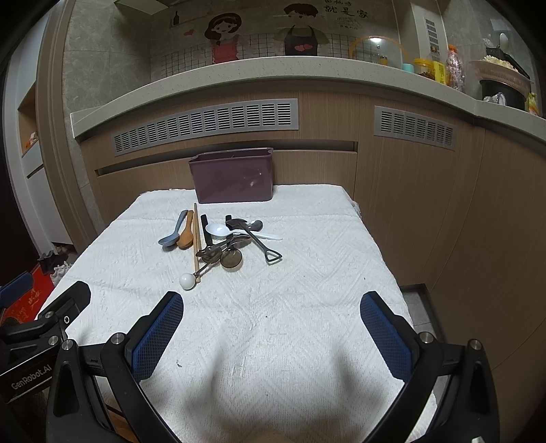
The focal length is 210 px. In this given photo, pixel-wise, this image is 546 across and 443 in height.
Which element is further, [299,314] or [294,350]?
[299,314]

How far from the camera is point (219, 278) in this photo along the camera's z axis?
27.4cm

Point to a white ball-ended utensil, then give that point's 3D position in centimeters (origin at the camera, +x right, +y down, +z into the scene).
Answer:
[187, 280], at (-11.1, 6.6, 25.6)

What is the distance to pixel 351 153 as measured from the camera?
48.4cm

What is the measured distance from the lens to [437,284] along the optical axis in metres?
0.630

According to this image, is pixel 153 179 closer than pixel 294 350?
No

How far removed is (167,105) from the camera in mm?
443

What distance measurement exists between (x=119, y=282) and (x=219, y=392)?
23.7cm

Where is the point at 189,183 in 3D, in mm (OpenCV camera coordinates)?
(-242, -137, 569)

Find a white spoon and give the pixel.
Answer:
(218, 231)

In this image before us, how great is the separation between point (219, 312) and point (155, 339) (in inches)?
6.33

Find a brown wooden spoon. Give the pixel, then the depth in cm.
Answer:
[187, 232], 36.5 cm

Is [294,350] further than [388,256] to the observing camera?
No

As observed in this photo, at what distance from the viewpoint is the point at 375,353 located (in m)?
0.166

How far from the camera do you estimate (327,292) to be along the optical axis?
0.244 meters

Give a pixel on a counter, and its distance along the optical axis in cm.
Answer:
(238, 71), 37.5 cm

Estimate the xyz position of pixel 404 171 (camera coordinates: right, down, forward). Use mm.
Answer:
(367, -165, 485)

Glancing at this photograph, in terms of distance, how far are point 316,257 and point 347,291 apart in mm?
75

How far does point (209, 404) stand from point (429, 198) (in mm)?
712

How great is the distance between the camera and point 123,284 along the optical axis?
0.849 ft

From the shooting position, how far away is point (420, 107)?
1.250 feet

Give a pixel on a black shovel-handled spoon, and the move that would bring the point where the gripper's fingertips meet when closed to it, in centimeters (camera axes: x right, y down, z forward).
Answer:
(254,238), offset (-3.0, -2.4, 20.8)

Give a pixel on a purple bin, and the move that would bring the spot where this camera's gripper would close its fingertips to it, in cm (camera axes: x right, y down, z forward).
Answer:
(234, 179), offset (-8.4, -14.8, 31.4)
